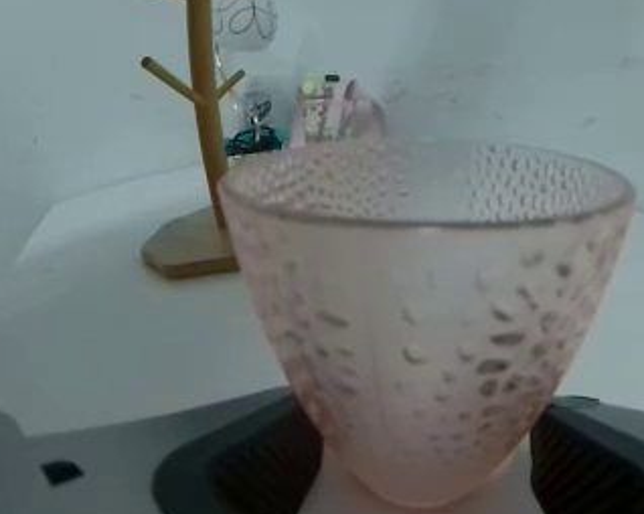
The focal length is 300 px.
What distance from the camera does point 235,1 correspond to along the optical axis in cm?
47.8

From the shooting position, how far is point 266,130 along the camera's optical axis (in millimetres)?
665

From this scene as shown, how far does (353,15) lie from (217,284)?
60.6 cm

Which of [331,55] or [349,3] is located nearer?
[349,3]

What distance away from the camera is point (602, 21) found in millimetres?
199

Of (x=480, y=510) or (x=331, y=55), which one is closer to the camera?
(x=480, y=510)

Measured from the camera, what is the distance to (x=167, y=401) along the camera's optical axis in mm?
138

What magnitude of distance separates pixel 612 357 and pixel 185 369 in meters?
0.216

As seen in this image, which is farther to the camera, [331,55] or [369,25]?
[331,55]

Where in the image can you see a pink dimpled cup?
(428,308)

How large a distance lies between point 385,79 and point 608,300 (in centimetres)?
53.9

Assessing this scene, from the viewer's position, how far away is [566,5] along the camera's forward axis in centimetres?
22.7

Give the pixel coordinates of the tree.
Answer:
[199, 33]

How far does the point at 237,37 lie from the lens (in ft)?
1.692

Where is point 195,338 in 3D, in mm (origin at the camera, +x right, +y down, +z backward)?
(-73, 46, -176)

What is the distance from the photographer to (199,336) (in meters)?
0.178

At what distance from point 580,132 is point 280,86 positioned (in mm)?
728

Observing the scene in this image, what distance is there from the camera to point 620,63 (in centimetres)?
20.2

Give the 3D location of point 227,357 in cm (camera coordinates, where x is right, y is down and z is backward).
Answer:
(-5.0, 5.1, -16.0)
